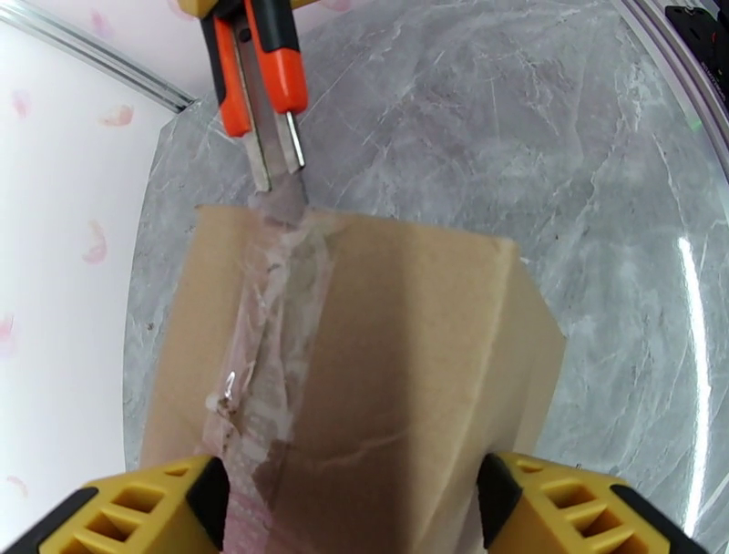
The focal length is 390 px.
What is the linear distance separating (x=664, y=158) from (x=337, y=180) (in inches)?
10.87

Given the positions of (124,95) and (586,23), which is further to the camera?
(124,95)

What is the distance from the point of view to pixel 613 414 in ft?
0.594

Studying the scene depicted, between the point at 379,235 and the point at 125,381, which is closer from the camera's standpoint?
the point at 379,235

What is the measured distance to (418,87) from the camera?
1.011ft

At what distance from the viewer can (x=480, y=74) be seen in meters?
0.278

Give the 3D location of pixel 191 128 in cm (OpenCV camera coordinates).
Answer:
(-25.4, -24.1, 51.7)

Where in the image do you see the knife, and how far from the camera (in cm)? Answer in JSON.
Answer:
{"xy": [264, 83], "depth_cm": 9.9}

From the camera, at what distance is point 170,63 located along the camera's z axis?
20.46 inches

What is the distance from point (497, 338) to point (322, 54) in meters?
0.429

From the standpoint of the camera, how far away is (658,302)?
0.179 m

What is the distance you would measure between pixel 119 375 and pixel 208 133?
0.374 m

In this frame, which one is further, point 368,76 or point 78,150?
point 78,150

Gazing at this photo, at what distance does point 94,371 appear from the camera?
0.435 meters

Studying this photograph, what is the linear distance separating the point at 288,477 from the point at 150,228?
1.709 ft

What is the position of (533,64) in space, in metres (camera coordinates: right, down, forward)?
(0.150, -0.185, 0.253)

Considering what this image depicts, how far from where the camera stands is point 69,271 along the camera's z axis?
424 mm

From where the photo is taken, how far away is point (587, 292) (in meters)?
0.208

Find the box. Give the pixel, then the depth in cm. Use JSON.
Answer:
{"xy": [392, 347], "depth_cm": 9.1}
